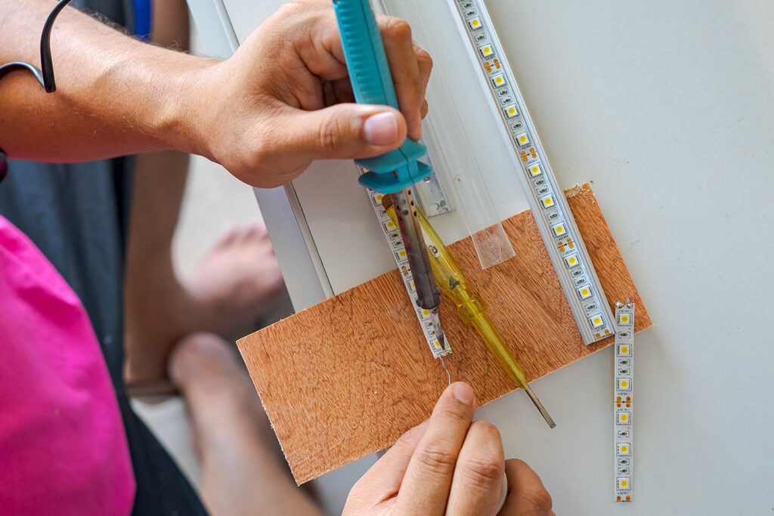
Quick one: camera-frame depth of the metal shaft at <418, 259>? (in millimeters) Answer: 343 millimeters
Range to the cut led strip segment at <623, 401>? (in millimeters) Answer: 367 millimeters
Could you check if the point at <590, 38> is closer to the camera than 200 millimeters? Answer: no
